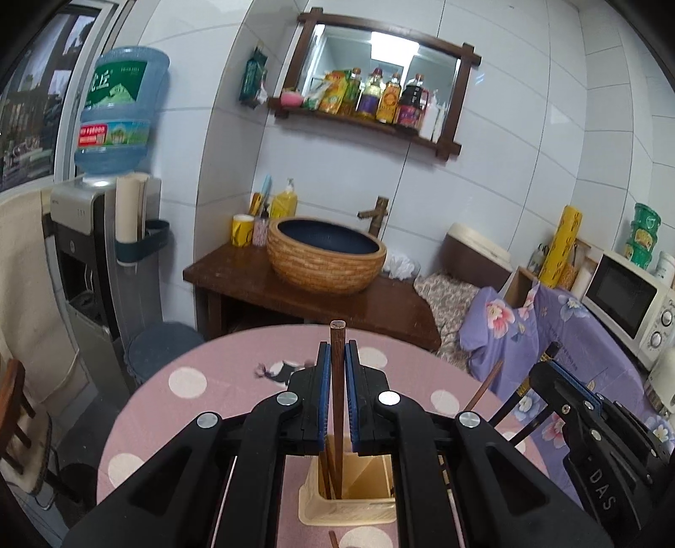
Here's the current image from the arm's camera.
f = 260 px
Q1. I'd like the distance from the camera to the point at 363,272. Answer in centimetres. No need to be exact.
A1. 72 centimetres.

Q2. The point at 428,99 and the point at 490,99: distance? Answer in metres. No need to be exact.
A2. 0.32 metres.

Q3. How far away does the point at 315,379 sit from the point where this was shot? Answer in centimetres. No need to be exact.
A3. 9 centimetres.

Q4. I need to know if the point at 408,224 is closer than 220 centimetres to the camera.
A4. Yes.

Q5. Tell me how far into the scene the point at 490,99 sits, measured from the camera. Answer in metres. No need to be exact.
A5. 0.75 metres.

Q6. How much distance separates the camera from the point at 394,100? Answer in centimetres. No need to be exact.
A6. 75 centimetres.

